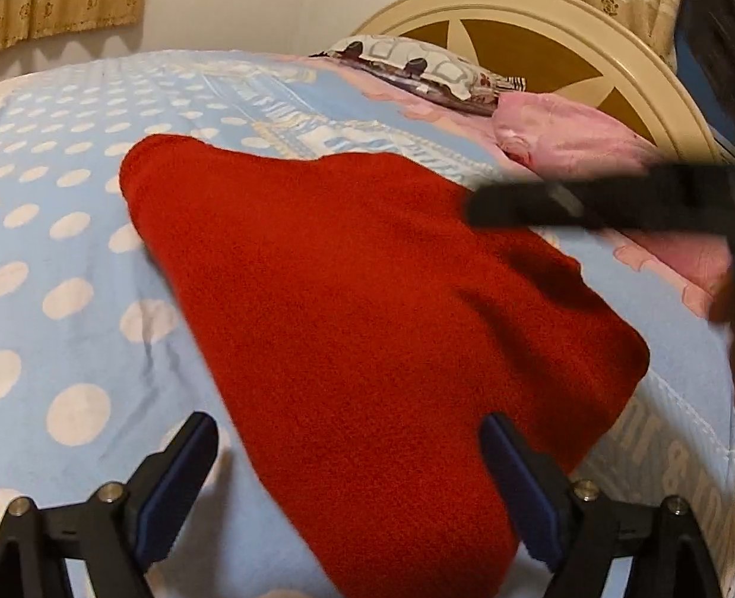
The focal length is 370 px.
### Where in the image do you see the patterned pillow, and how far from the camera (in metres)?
(416, 67), 0.845 m

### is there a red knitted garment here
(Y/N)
Y

